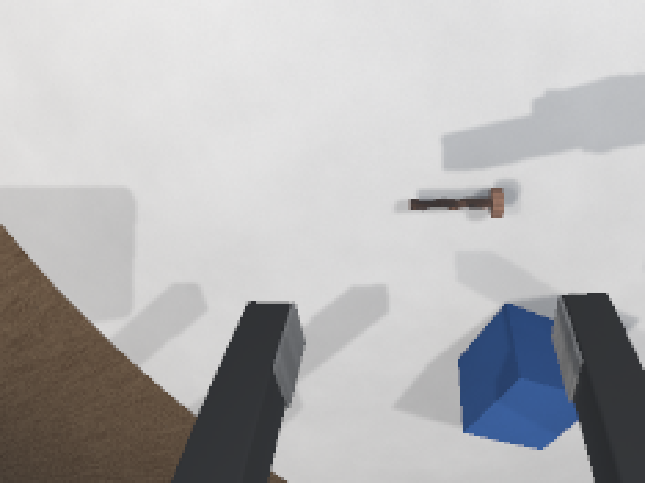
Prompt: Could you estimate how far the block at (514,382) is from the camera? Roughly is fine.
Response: 0.15 metres

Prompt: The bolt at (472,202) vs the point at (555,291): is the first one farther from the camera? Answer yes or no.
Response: no

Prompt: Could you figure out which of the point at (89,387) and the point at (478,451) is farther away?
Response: the point at (89,387)

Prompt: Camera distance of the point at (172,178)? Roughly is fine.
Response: 0.17 metres

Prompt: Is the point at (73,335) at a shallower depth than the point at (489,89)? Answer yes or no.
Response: no

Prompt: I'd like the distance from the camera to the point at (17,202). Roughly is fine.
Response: 0.19 metres

